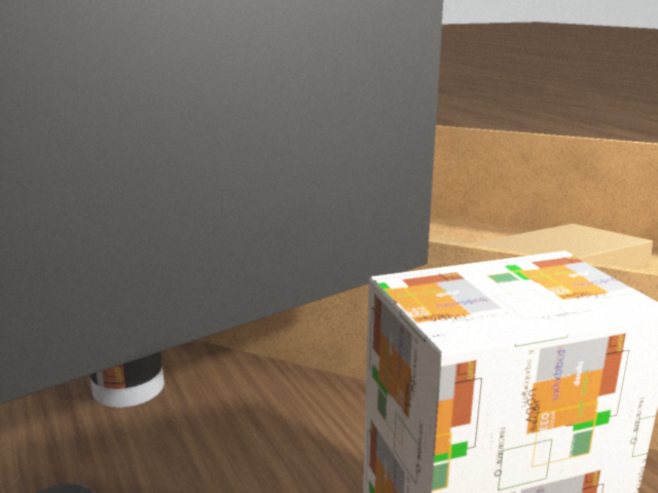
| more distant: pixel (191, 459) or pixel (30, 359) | pixel (191, 459) |
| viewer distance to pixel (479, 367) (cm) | 21.6 |
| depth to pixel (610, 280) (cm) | 26.2 |
